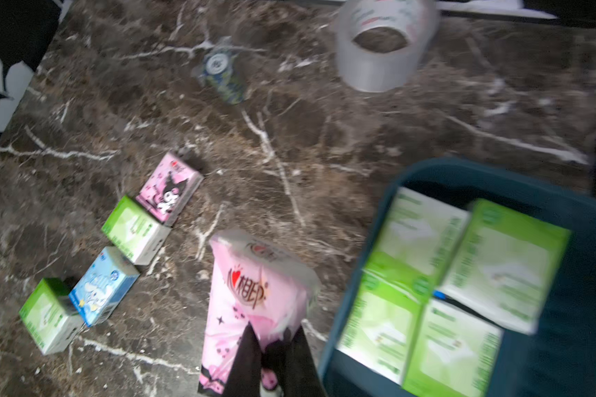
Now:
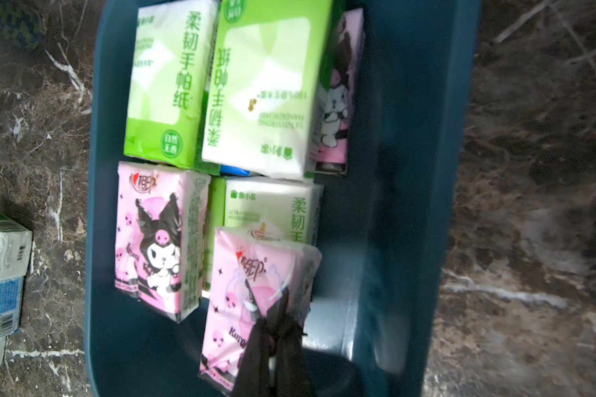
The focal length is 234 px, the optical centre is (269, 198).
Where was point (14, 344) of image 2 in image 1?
[92, 334]
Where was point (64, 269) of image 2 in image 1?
[192, 285]
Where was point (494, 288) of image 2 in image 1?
out of view
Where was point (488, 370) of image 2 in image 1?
out of view
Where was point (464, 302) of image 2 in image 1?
out of view
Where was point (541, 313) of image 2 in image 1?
out of view
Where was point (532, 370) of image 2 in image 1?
out of view
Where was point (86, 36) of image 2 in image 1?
[288, 121]
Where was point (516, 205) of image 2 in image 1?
out of view
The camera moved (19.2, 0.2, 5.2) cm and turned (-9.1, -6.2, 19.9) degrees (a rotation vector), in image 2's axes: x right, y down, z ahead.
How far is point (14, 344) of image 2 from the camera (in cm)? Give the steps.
Same point in image 1: (92, 334)
Lens distortion: small, but non-square pixels can throw off triangulation
Estimated depth ≈ 30.0 cm
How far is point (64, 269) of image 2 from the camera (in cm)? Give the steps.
Same point in image 1: (192, 285)
Lens distortion: small
Corrected for the turn = (192, 285) rotated by (9.1, 6.2, -19.9) degrees = (247, 259)
Parallax in x = 247 - 64 = 183 px
Pixels from centre = 247 - 269 = -22 px
Depth = (focal length × move right - pixels from centre × move ahead) / parallax = (234 × 19.2 - (-22) × 5.2) / 183 = (4492.8 - (-114.4)) / 183 = 4607.2 / 183 = 25.2 cm
